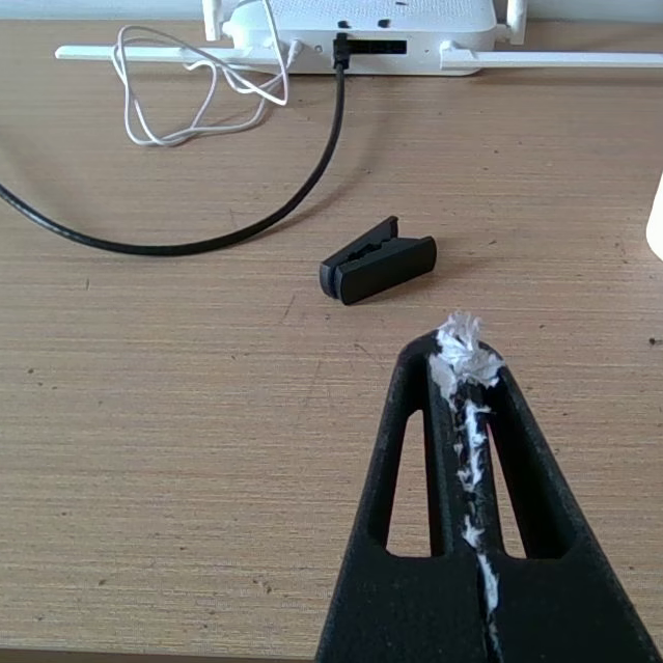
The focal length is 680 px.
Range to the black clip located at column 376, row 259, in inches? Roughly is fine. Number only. 14
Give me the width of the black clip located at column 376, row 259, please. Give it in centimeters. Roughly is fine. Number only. 3
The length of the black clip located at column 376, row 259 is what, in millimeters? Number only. 64
